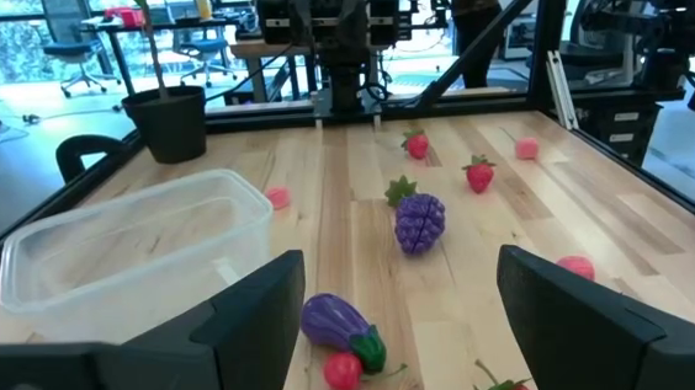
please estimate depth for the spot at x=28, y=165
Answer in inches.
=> About 116.9 inches.
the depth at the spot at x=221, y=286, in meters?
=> About 0.307 meters.
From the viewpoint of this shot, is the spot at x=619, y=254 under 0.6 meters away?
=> Yes.
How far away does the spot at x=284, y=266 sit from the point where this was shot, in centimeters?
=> About 9.3 centimeters.
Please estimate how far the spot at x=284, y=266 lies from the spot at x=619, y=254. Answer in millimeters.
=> About 382 millimeters.
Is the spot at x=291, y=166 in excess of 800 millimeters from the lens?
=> No.
